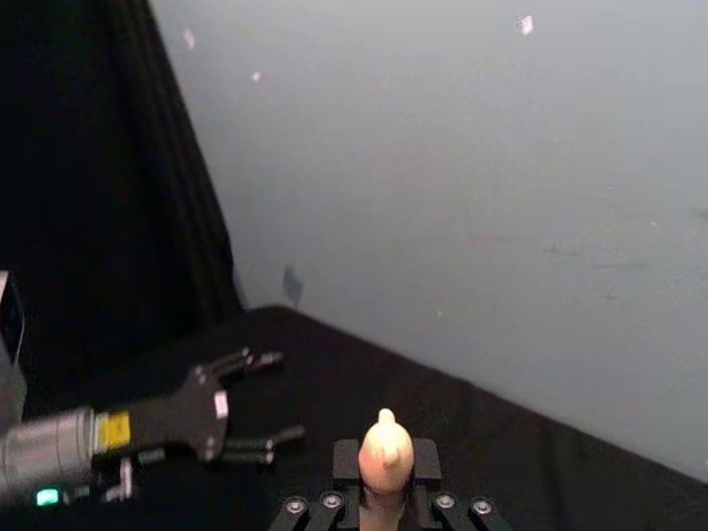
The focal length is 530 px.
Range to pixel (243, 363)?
43.8 centimeters
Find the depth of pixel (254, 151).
81.4 centimeters
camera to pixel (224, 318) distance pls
104.5 centimeters
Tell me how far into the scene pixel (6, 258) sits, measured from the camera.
84.4 centimeters
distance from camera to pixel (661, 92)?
34.8 centimeters
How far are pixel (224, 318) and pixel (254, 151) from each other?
37.6 centimeters
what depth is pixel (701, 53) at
32.3 centimeters
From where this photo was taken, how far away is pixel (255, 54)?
71.6 centimeters
